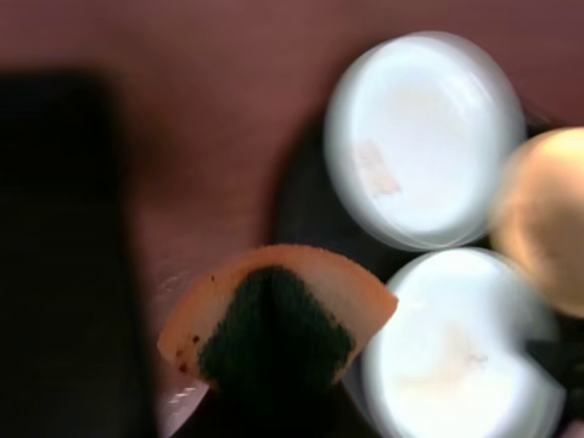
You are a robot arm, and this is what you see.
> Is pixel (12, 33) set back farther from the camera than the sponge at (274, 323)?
Yes.
